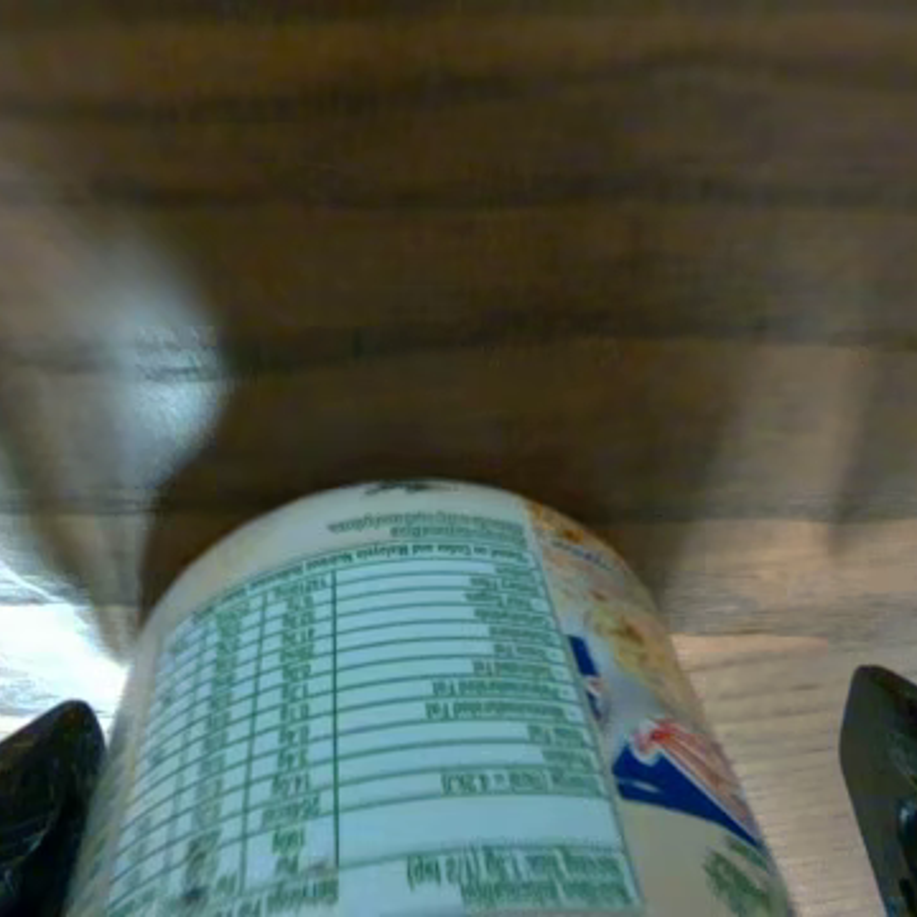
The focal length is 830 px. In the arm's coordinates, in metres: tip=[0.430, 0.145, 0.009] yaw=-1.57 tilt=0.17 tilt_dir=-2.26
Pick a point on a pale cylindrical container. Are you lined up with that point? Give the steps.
Pale cylindrical container: at (413, 742)
Going straight down, the gripper lands at: (434, 645)
Offset right in the picture ≈ -0.005 m
Offset up in the picture ≈ 0.027 m, ignoring height (the point only appears below the landing spot because of the viewpoint)
Picture right, in the arm's axes = (cos(yaw), sin(yaw)) = (cos(-1.57), sin(-1.57)) = (0.001, -1.000)
Picture up, in the arm's axes = (-sin(yaw), cos(yaw)) = (1.000, 0.001)
Move = offset right × picture right + offset up × picture up = -0.005 × (0.001, -1.000) + 0.027 × (1.000, 0.001) = (0.027, 0.005) m
New position = tip + move = (0.430, 0.145) + (0.027, 0.005) = (0.457, 0.150) m
Distance to move = √(0.027² + 0.005²) = 0.027 m
Lined up (within 0.02 m)? 0.027 ≥ 0.02, so no
